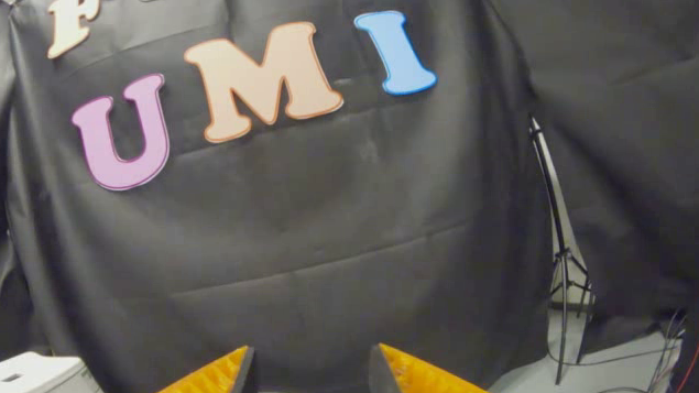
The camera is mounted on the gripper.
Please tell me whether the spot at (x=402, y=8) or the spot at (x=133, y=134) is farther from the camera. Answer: the spot at (x=402, y=8)
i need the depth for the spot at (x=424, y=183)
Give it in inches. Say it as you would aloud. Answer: thirty-five inches
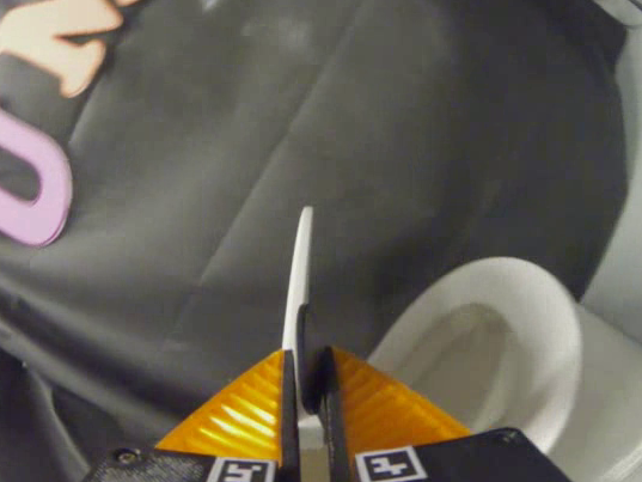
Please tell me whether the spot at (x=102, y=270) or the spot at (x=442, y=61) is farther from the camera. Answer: the spot at (x=102, y=270)
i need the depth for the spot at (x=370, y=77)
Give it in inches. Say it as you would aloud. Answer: twenty-two inches
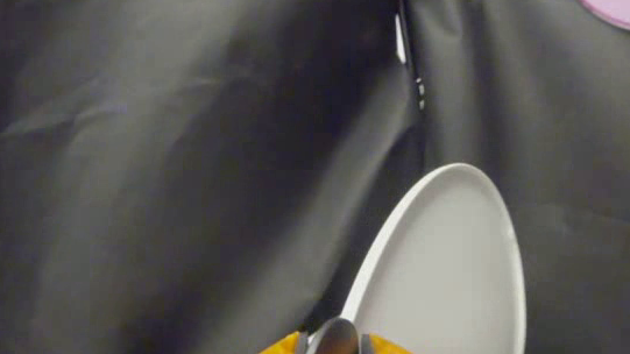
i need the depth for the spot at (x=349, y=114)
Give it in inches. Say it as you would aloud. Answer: eighteen inches
